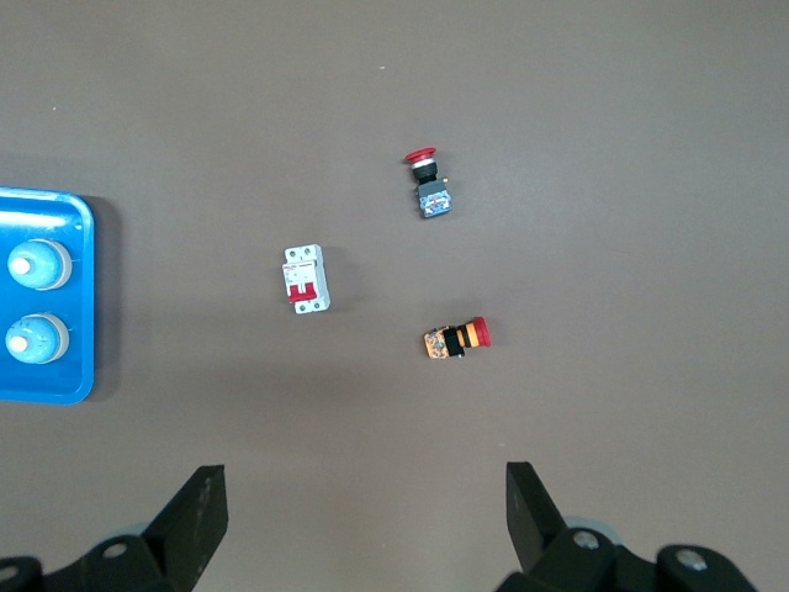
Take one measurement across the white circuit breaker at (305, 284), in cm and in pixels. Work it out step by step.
Physical size ~ 7.6 cm
Opposite edges: (300, 247), (310, 311)
Apparent size = sqrt((310 - 300)**2 + (311 - 247)**2) = 65 px
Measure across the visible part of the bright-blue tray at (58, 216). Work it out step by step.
Physical size ~ 26.1 cm
Opposite edges: (47, 191), (47, 402)
Apparent size = 402 - 191 = 211 px
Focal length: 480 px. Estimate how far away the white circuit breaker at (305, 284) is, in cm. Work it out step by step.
Depth = focal length * physical size / apparent size = 480 * 7.6 / 65 = 56.1 cm
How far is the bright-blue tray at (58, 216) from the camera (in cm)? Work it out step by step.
Depth = focal length * physical size / apparent size = 480 * 26.1 / 211 = 59.4 cm
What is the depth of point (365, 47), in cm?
56.6
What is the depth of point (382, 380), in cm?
61.4
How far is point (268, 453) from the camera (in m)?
0.63
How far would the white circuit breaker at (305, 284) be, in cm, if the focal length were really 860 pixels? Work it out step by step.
Depth = focal length * physical size / apparent size = 860 * 7.6 / 65 = 100.6 cm
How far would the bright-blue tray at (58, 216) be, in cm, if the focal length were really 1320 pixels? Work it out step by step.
Depth = focal length * physical size / apparent size = 1320 * 26.1 / 211 = 163.3 cm
